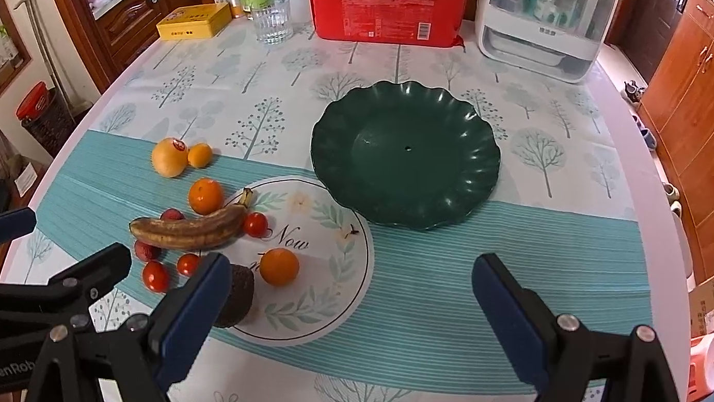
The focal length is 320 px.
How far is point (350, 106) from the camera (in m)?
0.44
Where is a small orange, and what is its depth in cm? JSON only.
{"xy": [205, 197], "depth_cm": 34.1}
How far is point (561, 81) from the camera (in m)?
0.52
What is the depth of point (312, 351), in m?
0.27
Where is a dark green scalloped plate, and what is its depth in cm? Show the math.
Position in the image: (406, 154)
Opposite edges: (312, 140), (499, 167)
Size in pixels = sqrt((499 - 312)**2 + (167 - 140)**2) = 189 px
Real size ~ 24.0 cm
Distance = focal length * real size / size in pixels = 320 * 24.0 / 189 = 40.6 cm
